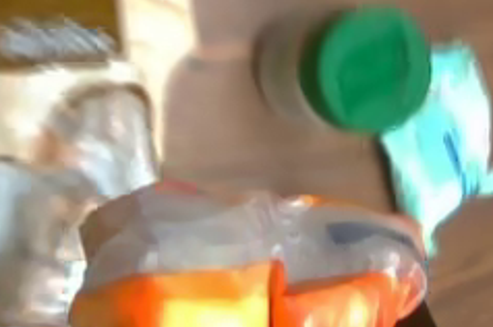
Operator: If a scanner bar swept this photo starting at its right side, which would it pass over later, the packet at (x=38, y=40) or the jar?
Robot: The packet
Operator: If the arm must grab whichever item is horizontally nearer the left edge of the image, which does it take, the packet at (x=38, y=40) or the jar?
Robot: The packet
